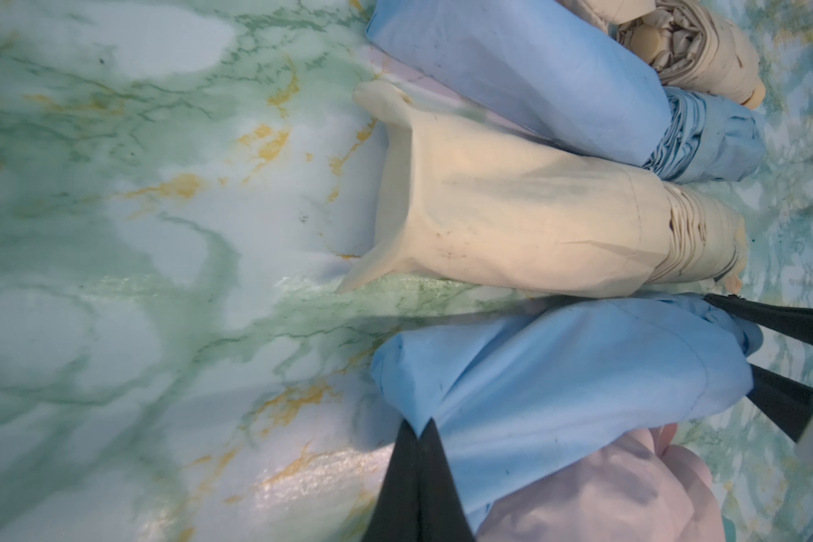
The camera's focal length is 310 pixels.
What is the separation between the fingertips and the light blue sleeve at pixel (517, 54)?
=> Approximately 13.3 cm.
